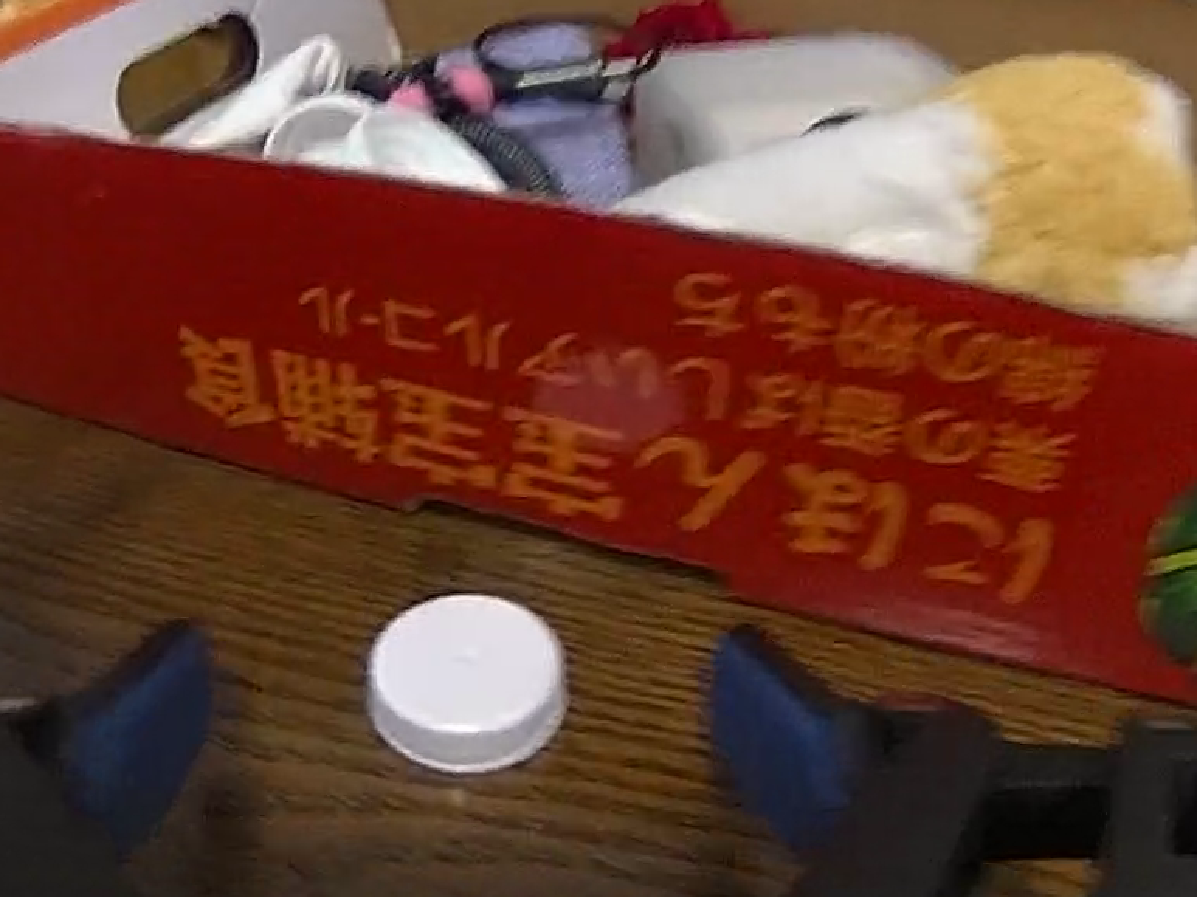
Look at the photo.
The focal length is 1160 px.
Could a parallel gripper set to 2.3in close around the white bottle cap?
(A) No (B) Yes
(B) Yes
